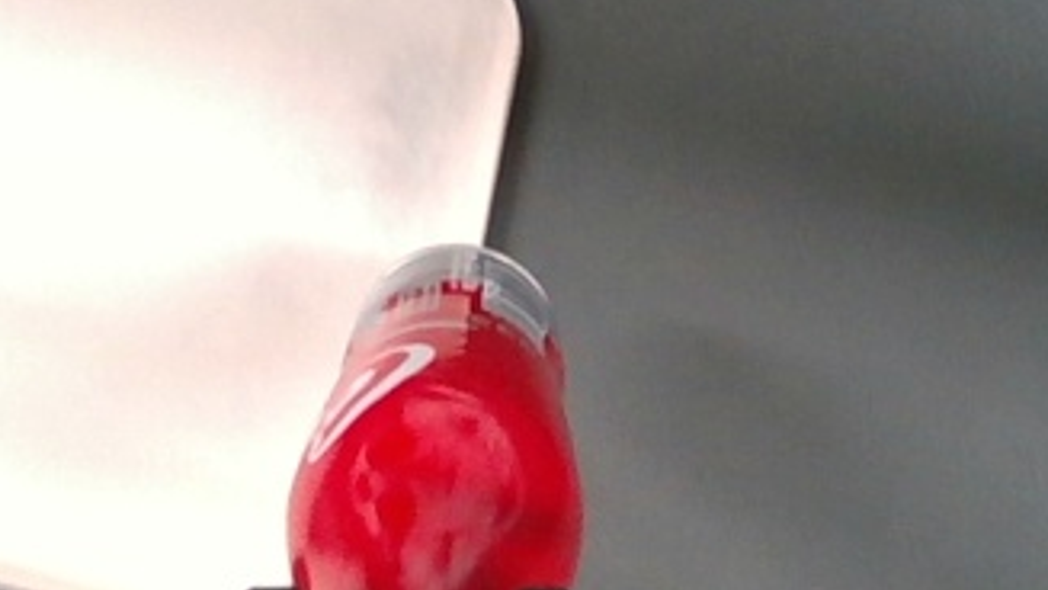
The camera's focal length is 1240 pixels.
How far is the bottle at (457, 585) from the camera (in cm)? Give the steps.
True size ≈ 4.1 cm
Edges: (296, 585), (565, 585)
Size in the image = 565 - 296 = 269 px
Distance = focal length × true size / size in the image = 1240 × 4.1 / 269 = 18.9 cm
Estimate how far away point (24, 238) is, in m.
0.469
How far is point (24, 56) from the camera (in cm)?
46.6
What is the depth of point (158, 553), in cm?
46.7
